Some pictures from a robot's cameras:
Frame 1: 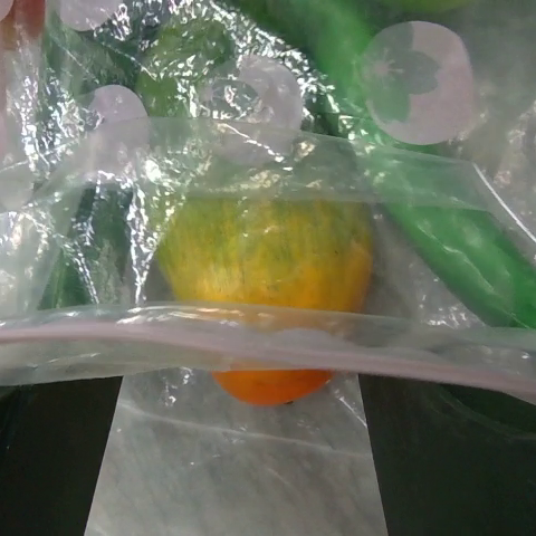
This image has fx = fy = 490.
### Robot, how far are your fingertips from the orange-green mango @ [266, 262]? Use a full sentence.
The distance from the fingertips to the orange-green mango @ [266, 262] is 2.7 centimeters.

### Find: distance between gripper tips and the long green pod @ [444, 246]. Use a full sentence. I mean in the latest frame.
Measured from the fingertips, the long green pod @ [444, 246] is 6.8 centimeters away.

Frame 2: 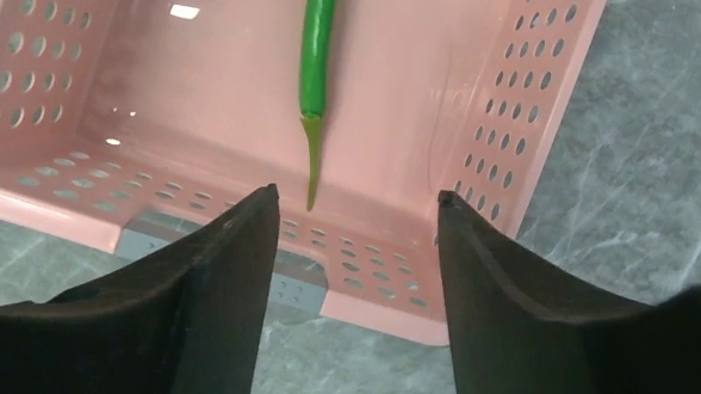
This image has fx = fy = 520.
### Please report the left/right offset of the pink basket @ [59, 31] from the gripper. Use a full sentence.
The lateral move that lines the hand up with the pink basket @ [59, 31] is 12.6 centimeters to the left.

